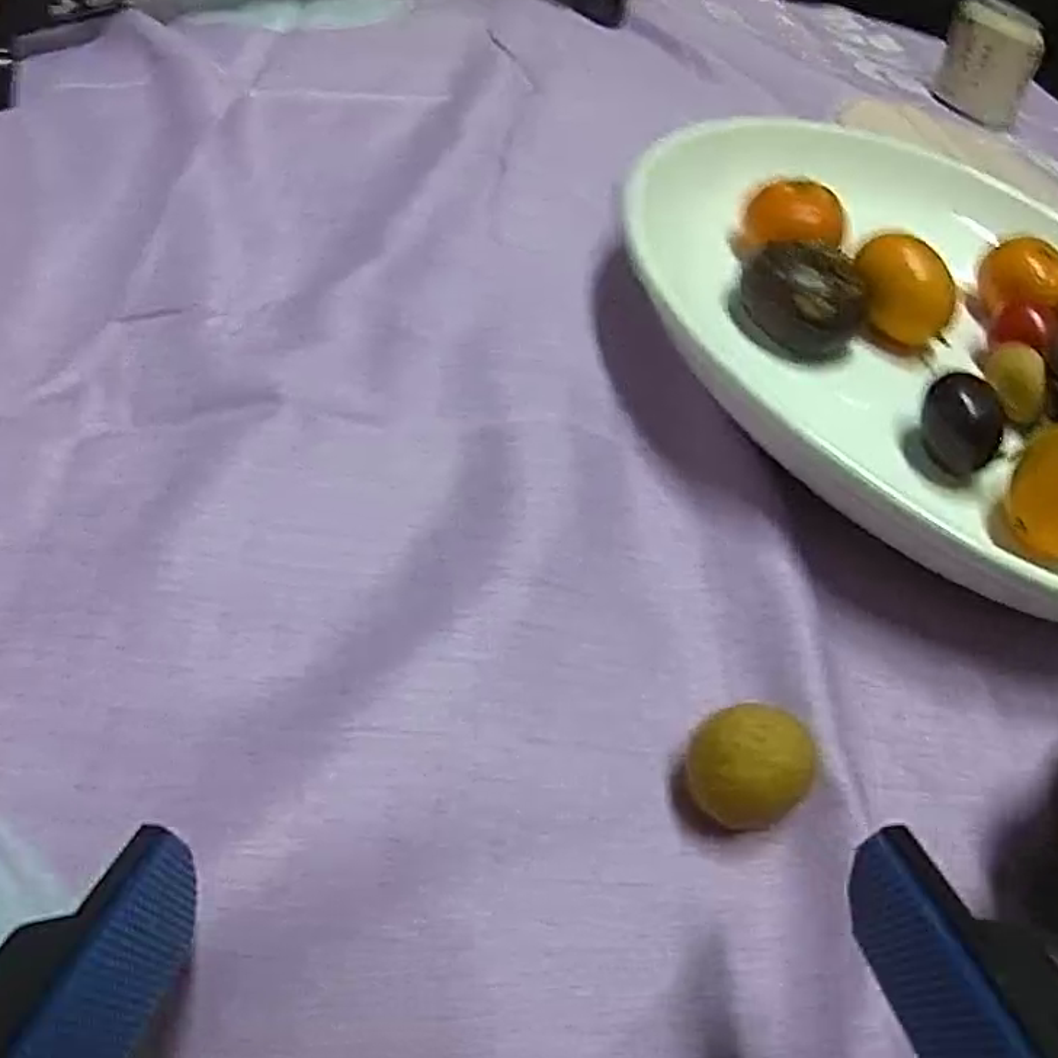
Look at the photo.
A lid slides in horizontally and hides the small yellow fruit at pixel (x=749, y=769) only after hiding the dark round fruit at pixel (x=958, y=409). From which side of the image does it enter: left or right?
[A] right [B] left
[A]
Is the right half of the image free of the dark round fruit at pixel (x=958, y=409)?
[A] yes [B] no
[B]
Sweeping upward from the bottom border of the picture, would the dark round fruit at pixel (x=958, y=409) be reached before the small yellow fruit at pixel (x=749, y=769)?
[A] yes [B] no
[B]
